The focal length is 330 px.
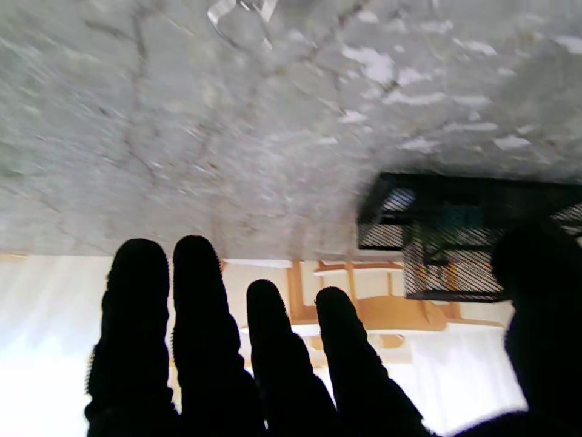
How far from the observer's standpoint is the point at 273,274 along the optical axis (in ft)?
1.94

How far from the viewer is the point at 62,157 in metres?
0.29

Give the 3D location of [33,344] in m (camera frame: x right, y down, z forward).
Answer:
(-0.388, 0.191, 0.529)

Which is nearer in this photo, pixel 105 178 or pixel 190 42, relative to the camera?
pixel 190 42

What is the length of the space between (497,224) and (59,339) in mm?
630

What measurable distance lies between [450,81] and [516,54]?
3.4 centimetres

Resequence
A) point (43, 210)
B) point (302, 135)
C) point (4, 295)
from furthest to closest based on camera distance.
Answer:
point (4, 295), point (43, 210), point (302, 135)

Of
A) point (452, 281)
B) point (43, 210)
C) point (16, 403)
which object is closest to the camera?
point (452, 281)

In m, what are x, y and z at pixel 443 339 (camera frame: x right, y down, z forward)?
(0.239, 0.189, 0.496)

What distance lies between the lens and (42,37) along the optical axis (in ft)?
0.57

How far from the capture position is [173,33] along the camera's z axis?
168mm

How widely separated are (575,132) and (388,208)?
15.6cm

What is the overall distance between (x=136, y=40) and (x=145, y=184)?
179 millimetres

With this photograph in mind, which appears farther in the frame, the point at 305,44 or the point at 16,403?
the point at 16,403

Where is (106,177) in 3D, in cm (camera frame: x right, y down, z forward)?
(-16.8, -3.8, 31.9)

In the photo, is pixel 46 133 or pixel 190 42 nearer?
pixel 190 42

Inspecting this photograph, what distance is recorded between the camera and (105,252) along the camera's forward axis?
584mm

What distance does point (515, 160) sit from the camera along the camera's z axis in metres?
0.25

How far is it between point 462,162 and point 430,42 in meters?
0.13

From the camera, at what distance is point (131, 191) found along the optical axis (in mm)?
345

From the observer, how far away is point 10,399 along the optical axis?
0.49 m

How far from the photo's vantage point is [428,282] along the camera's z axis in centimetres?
30.3

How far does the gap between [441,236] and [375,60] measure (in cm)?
20.3
